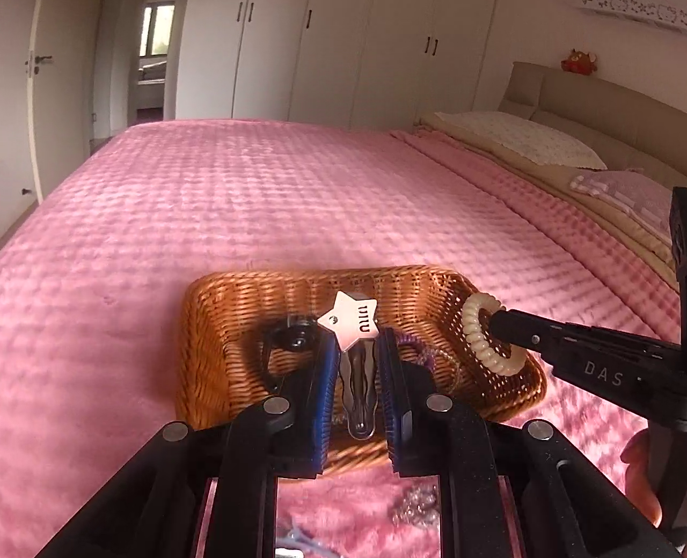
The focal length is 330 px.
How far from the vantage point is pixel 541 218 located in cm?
76.7

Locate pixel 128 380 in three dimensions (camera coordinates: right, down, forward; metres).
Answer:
(-0.191, 0.092, 0.237)

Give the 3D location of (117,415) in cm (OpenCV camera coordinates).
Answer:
(-18.7, 11.4, 20.8)

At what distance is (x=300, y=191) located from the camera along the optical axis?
2.063ft

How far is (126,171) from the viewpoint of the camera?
602 millimetres

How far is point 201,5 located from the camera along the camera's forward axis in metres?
1.242

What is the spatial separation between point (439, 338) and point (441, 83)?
7.465 feet

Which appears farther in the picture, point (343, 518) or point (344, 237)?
point (344, 237)

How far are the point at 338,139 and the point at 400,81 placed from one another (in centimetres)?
123.0

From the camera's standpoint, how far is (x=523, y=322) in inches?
6.89

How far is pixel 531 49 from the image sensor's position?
4.902 feet

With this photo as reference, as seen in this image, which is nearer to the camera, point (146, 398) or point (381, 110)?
point (146, 398)

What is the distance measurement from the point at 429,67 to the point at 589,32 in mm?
1154

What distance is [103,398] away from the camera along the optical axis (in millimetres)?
215

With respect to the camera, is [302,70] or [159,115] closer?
[302,70]

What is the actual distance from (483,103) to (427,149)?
1.413 m

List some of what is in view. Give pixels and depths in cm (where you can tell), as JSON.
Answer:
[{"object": "brown wicker basket", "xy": [231, 313], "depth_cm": 30.1}, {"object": "light blue clip", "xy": [306, 547]}, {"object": "tie", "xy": [473, 329]}, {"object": "black clip", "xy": [296, 334], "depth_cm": 27.1}, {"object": "pink star", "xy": [352, 323]}]

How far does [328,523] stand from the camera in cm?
18.4
